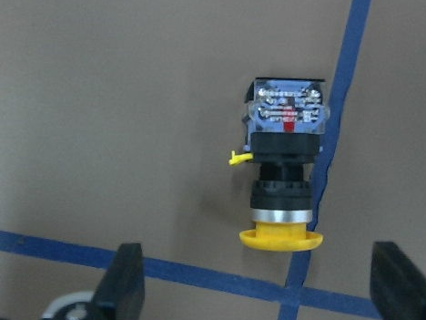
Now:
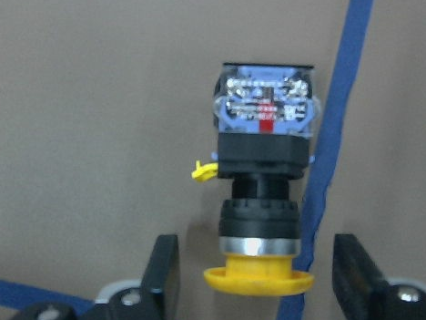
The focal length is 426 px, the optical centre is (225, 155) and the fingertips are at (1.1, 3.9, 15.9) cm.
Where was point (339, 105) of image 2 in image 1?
[339, 102]
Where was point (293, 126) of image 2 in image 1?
[309, 126]
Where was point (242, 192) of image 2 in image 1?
[270, 176]
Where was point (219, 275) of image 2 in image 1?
[251, 236]
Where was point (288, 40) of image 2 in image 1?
[298, 50]
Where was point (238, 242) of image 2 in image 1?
[267, 213]
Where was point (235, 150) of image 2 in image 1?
[265, 145]
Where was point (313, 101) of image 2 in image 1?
[324, 107]
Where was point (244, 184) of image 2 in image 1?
[271, 169]
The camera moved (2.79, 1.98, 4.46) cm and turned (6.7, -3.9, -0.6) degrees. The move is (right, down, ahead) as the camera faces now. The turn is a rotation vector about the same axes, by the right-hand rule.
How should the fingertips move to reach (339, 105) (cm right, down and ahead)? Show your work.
In image 1: (339, 102)
Lens distortion: small
Without the rotation = (339, 102) rotated by (-6.7, 3.9, 0.6) degrees = (370, 153)
Disparity in y = 153 − 105 = 48 px
Pixels from centre = 153 − 155 = -2 px
Depth = (focal length × move down − pixels from centre × move ahead) ÷ disparity = (426 × 1.98 − (-2) × 4.46) ÷ 48 = (843.48 − (-8.92)) ÷ 48 = 852.4 ÷ 48 = 17.8 cm
Right of the camera = (x − centre x) × depth ÷ focal length = (339 − 225) × 17.8 ÷ 426 = 4.8 cm
Down from the camera = (y − centre y) × depth ÷ focal length = (105 − 155) × 17.8 ÷ 426 = -2.1 cm
From the fingertips = (right, down, depth) − fingertips = (4.8, -2.1, 17.8) − (1.1, 3.9, 15.9) = (3.7, -6.0, 1.9) cm
Would closing now pinch that exact spot? no
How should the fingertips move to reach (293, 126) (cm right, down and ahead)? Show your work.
In image 1: (309, 126)
Lens distortion: small
Without the rotation = (309, 126) rotated by (-6.7, 3.9, 0.6) degrees = (340, 177)
Disparity in y = 177 − 126 = 51 px
Pixels from centre = 177 − 155 = 22 px
Depth = (focal length × move down − pixels from centre × move ahead) ÷ disparity = (426 × 1.98 − 22 × 4.46) ÷ 51 = (843.48 − 98.12) ÷ 51 = 745.36 ÷ 51 = 14.6 cm
Right of the camera = (x − centre x) × depth ÷ focal length = (293 − 225) × 14.6 ÷ 426 = 2.3 cm
Down from the camera = (y − centre y) × depth ÷ focal length = (126 − 155) × 14.6 ÷ 426 = -1.0 cm
From the fingertips = (right, down, depth) − fingertips = (2.3, -1.0, 14.6) − (1.1, 3.9, 15.9) = (1.2, -4.9, -1.3) cm
Would closing now pinch that exact spot? no
